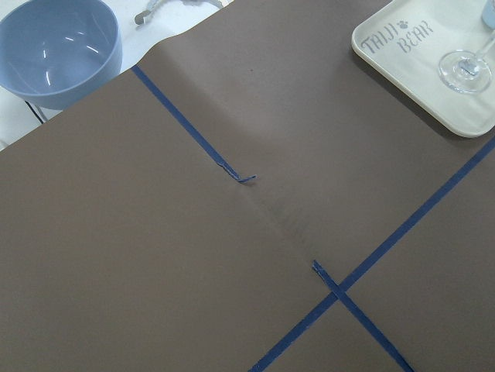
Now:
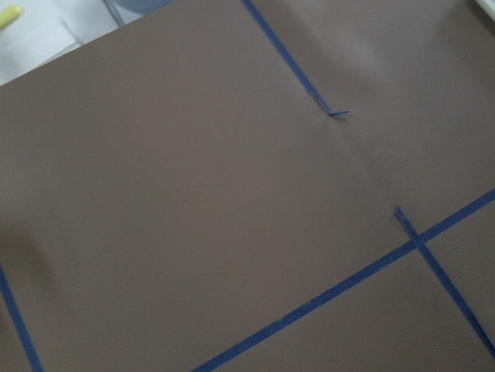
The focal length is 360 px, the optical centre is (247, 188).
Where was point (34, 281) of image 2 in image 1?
out of view
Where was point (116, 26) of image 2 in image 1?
[37, 124]
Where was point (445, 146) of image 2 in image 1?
[351, 194]
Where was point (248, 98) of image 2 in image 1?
[161, 177]
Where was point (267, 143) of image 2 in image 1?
[184, 219]
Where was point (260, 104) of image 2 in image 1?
[173, 182]
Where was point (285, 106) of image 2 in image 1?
[197, 180]
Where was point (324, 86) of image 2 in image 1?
[231, 155]
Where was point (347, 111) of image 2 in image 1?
[255, 176]
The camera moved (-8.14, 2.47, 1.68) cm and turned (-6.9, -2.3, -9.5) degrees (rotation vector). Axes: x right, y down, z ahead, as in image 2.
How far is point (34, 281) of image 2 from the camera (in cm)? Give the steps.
Same point in image 1: out of view, so can't triangulate
Estimated depth ≈ 38.0 cm
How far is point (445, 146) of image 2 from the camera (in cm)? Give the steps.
Same point in image 1: (351, 194)
Lens distortion: small
Without the rotation = (351, 194) rotated by (6.9, 2.3, 9.5) degrees = (368, 169)
Shift in x = 368 - 445 = -77 px
Pixels from centre = 368 - 247 = 121 px
Depth = (focal length × move right - pixels from centre × move ahead) / shift = (360 × (-8.14) - 121 × 1.68) / (-77) = (-2930.4 - 203.28) / (-77) = -3133.68 / (-77) = 40.7 cm
